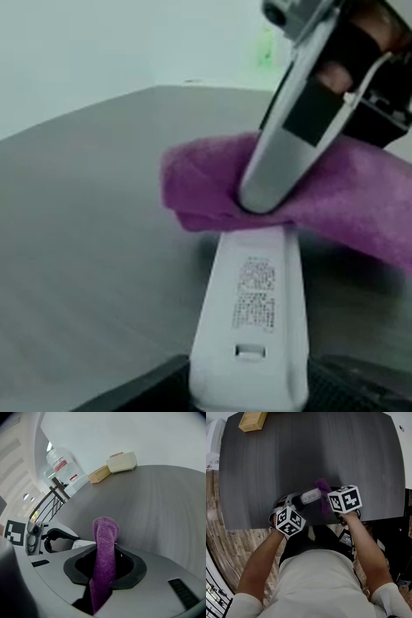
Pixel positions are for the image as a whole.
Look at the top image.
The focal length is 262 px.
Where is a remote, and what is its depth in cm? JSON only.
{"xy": [250, 303], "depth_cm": 10.8}
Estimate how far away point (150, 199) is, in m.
0.226
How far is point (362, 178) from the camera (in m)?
0.143
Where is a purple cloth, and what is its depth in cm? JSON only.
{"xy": [316, 194], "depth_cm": 14.3}
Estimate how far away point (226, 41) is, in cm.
97.2
